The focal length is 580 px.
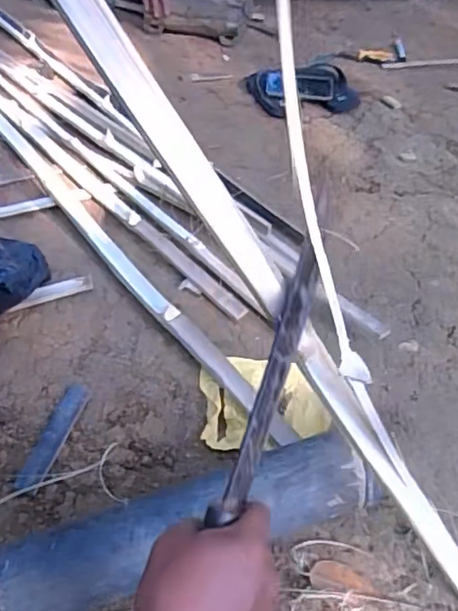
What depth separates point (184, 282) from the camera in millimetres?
975

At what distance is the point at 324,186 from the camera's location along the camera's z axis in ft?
4.073

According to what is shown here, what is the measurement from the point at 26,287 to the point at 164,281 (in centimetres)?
23.6

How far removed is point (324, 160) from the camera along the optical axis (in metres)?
1.272

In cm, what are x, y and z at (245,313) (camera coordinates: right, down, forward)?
(2.6, 1.3, 92.0)

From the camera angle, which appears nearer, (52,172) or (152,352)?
(152,352)

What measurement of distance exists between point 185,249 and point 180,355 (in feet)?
0.773

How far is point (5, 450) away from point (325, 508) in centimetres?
41.7

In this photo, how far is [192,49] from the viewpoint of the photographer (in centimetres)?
177.2

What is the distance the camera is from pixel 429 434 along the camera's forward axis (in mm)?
783

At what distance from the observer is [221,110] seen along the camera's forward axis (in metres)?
1.471

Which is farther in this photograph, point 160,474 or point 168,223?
point 168,223

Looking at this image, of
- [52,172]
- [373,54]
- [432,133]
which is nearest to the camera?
[52,172]

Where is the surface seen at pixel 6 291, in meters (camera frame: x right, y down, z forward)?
(-0.321, -0.019, 0.821)

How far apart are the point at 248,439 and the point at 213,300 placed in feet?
1.758

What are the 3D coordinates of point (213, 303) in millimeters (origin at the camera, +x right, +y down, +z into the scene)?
(-26, -3, 942)

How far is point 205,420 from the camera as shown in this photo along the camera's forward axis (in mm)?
798

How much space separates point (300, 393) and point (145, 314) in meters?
0.284

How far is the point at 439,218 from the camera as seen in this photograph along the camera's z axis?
1169 millimetres

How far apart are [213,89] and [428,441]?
1150 mm

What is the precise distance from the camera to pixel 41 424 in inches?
30.44

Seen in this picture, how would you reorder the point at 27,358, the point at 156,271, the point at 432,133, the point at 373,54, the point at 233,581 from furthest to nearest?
the point at 373,54
the point at 432,133
the point at 156,271
the point at 27,358
the point at 233,581

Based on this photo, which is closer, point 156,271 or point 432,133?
point 156,271
